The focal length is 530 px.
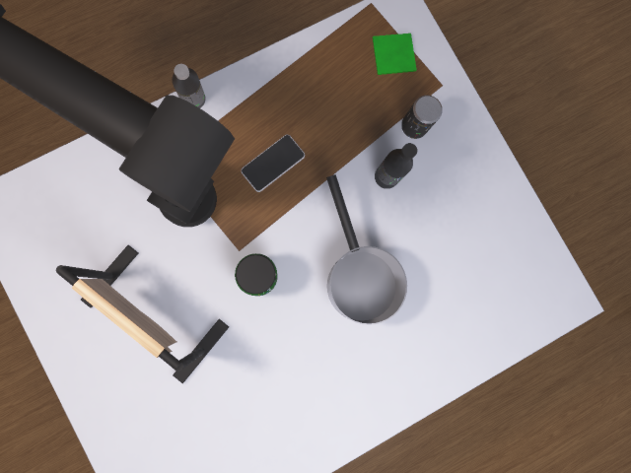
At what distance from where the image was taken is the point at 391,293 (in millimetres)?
1245

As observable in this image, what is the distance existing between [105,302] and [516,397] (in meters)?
1.763

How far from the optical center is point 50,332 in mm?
1188

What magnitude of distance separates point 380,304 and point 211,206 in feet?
1.471

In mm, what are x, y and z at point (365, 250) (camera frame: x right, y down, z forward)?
(114, 33, 1219)

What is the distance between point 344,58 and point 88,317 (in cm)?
85.7

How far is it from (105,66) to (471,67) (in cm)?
153.0

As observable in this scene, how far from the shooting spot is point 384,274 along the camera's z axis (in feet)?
4.096

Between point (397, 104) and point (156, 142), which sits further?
point (397, 104)

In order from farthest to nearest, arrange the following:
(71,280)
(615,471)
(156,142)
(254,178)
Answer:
(615,471), (254,178), (71,280), (156,142)

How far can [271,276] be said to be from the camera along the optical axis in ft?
3.596

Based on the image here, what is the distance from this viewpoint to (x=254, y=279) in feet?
3.586

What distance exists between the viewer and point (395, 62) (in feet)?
4.288

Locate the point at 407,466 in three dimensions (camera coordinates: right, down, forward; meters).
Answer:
(0.359, 0.897, 2.074)

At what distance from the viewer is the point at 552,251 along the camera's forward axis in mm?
1286

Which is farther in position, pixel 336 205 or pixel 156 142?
pixel 336 205

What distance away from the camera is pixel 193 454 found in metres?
1.179

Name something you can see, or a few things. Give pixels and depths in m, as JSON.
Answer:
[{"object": "can", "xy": [421, 116], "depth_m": 1.174}, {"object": "jar", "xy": [255, 274], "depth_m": 1.094}, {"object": "bottle", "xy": [188, 85], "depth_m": 1.145}, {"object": "phone", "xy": [272, 163], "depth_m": 1.256}]
